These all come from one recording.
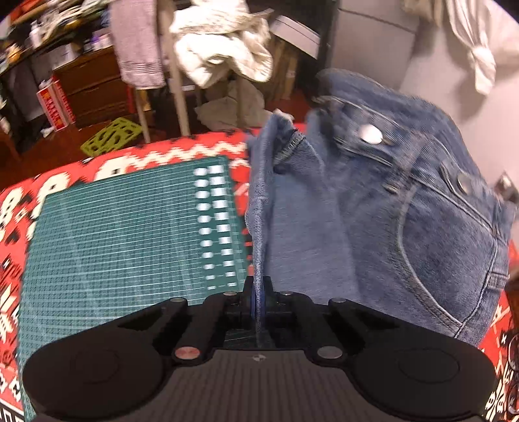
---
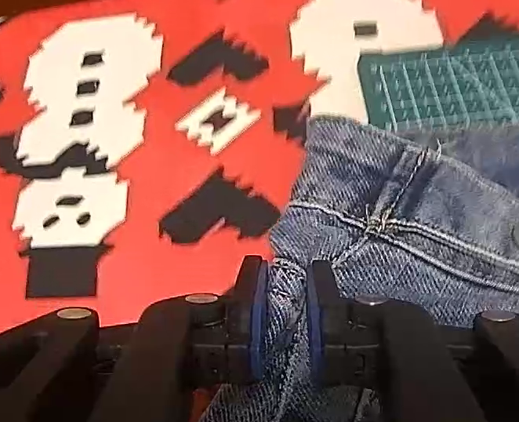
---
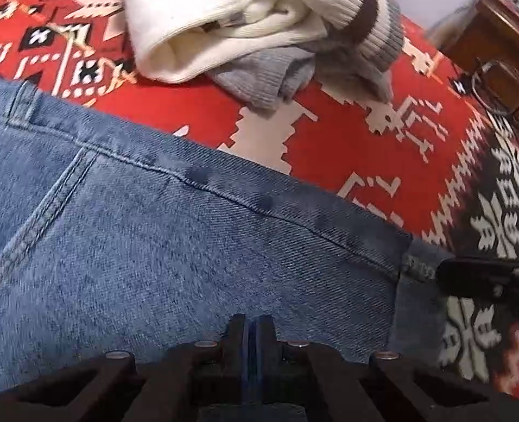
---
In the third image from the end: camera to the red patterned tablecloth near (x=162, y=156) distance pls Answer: The distance between the lens and the red patterned tablecloth near (x=162, y=156) is 30.5 centimeters.
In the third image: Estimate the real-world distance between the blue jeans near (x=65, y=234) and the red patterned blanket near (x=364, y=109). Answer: The blue jeans near (x=65, y=234) and the red patterned blanket near (x=364, y=109) sit about 21.5 centimeters from each other.
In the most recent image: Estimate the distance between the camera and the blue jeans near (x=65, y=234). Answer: The image puts the blue jeans near (x=65, y=234) at a depth of 16.4 centimeters.
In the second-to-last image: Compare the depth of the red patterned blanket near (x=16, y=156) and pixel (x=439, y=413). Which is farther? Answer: Depth comparison of the red patterned blanket near (x=16, y=156) and pixel (x=439, y=413): the farther is the red patterned blanket near (x=16, y=156).
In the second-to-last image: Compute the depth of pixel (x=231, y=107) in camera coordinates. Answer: Seen from the camera, pixel (x=231, y=107) lies at a depth of 24.5 centimeters.
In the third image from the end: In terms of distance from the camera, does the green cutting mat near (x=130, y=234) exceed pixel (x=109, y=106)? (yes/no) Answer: no
